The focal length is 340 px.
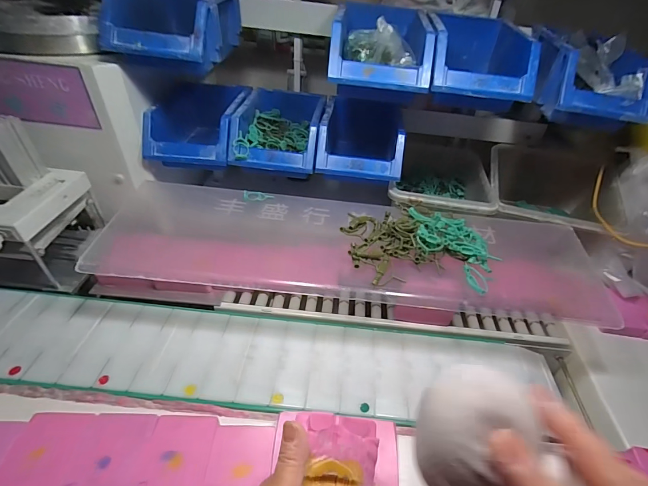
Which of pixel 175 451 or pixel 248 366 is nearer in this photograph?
pixel 175 451

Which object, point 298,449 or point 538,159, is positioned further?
point 538,159

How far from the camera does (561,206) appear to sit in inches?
25.03

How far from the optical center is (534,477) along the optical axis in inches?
5.22

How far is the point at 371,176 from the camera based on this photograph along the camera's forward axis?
0.492 metres

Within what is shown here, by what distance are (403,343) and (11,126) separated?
554 millimetres

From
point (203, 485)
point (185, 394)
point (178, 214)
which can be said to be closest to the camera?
point (203, 485)

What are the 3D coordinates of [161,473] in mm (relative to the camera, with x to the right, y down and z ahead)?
(-143, 205, 307)

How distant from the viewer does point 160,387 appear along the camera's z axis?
15.13 inches

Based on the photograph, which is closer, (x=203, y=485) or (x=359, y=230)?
(x=203, y=485)

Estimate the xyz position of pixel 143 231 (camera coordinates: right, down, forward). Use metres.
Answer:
(-0.288, -0.017, 0.571)

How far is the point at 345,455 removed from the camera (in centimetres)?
25.8

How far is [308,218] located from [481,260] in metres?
0.230

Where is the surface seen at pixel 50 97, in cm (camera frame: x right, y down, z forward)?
(-35.6, -18.9, 47.9)

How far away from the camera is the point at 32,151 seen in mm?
479

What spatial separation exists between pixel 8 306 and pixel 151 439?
0.286m

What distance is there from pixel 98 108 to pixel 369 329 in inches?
18.14

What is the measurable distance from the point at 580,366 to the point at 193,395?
49.6 cm

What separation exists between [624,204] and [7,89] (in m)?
0.880

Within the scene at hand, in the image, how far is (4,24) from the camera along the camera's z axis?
434 millimetres

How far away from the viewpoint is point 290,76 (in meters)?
0.599

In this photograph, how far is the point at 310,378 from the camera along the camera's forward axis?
391mm

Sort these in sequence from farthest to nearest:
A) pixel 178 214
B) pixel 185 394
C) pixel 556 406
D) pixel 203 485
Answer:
pixel 178 214
pixel 185 394
pixel 203 485
pixel 556 406
